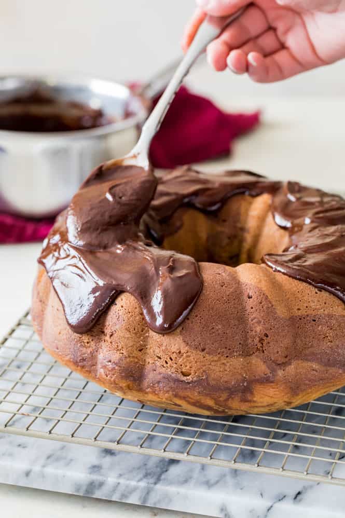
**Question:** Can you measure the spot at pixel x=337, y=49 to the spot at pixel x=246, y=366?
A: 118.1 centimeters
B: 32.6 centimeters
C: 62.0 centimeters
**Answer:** B

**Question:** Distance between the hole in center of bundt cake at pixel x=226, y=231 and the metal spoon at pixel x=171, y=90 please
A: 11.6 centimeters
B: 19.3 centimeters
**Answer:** A

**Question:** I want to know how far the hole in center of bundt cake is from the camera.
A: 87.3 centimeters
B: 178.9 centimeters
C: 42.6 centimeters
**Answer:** A

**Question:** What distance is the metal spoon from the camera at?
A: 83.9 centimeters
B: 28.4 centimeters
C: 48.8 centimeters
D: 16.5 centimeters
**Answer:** A

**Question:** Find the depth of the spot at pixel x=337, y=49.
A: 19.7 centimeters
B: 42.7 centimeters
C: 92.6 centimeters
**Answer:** C

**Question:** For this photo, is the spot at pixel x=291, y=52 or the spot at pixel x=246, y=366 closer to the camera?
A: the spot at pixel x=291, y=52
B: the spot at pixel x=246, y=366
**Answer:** B

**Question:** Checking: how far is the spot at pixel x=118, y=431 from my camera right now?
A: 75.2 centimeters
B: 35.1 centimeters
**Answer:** A

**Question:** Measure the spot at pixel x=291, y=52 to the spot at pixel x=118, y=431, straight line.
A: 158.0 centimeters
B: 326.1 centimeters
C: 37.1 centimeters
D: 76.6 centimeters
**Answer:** C

